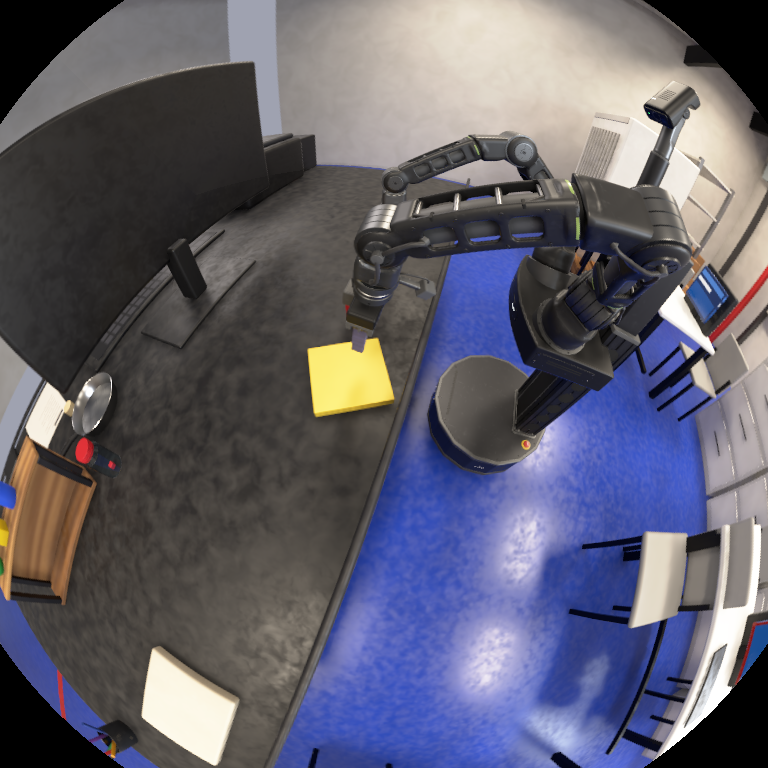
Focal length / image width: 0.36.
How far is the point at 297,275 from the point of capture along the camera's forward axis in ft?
2.824

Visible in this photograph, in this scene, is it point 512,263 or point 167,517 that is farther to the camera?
point 512,263

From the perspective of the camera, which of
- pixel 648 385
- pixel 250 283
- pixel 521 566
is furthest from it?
pixel 648 385

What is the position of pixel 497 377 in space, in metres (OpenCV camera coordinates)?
(0.572, -0.033, 1.330)

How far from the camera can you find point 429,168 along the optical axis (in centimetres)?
53.4

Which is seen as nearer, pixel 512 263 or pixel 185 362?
pixel 185 362

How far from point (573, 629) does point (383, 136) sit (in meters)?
5.929

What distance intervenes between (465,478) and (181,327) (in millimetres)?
1374

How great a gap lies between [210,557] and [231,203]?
109.9 cm

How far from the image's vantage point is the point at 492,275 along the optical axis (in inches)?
86.53

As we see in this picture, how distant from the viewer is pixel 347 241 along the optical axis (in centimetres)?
98.3

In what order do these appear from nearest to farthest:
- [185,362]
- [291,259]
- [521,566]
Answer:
[185,362], [291,259], [521,566]

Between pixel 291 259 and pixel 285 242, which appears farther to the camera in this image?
pixel 285 242

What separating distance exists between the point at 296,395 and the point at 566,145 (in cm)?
490.0

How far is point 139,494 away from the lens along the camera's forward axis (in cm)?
46.0

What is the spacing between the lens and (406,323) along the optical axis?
0.764m

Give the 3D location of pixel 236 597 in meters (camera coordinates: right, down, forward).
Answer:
(-0.293, 0.425, 0.386)

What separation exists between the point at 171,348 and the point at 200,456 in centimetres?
39.4

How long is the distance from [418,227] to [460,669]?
1.629 metres

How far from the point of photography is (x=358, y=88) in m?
2.557

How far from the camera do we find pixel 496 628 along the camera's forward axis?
89.7 centimetres

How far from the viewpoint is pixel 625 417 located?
5.006 feet

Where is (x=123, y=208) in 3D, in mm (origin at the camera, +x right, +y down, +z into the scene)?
(-670, -451, 387)
